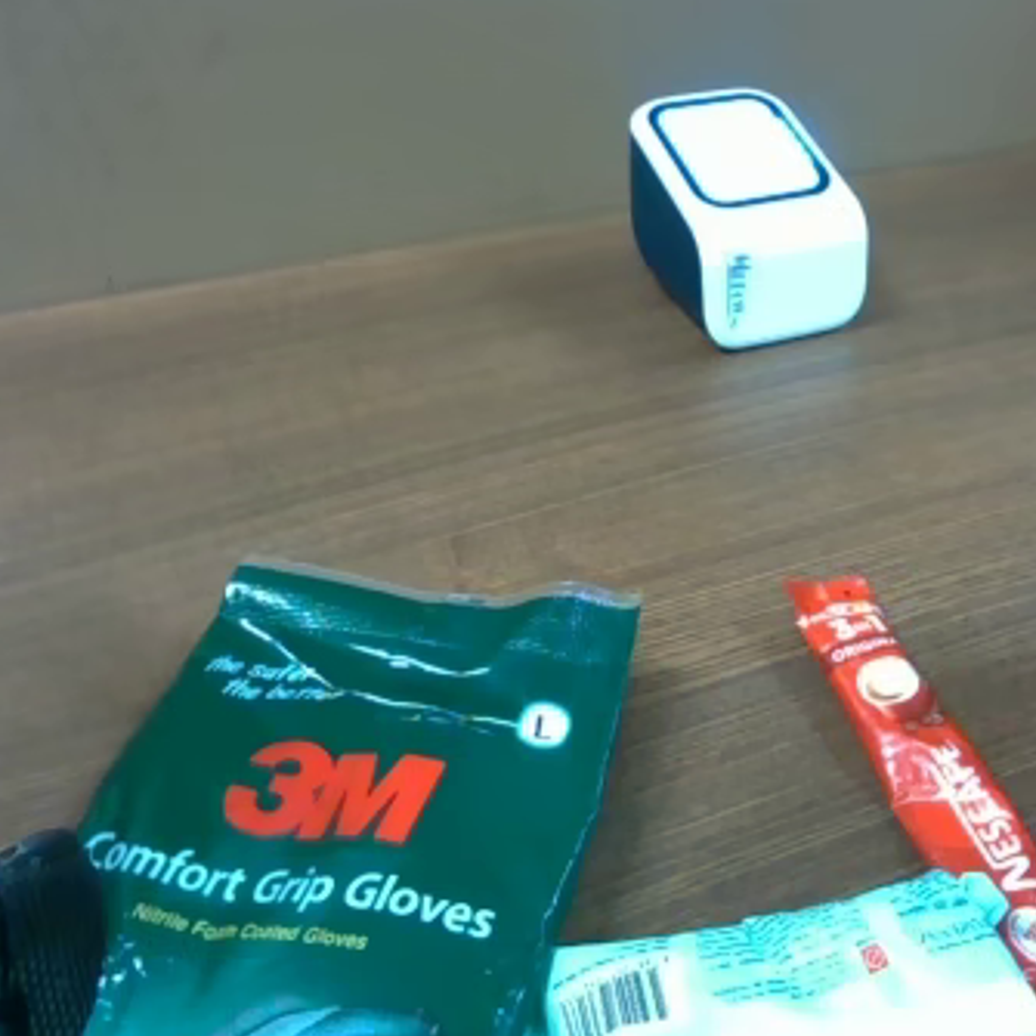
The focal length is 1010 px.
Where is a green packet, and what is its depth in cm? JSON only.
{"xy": [335, 833], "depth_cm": 25.3}
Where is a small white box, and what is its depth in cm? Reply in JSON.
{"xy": [740, 199], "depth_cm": 46.8}
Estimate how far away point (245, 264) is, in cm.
56.7
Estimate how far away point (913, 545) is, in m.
0.370
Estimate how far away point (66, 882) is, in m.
0.087
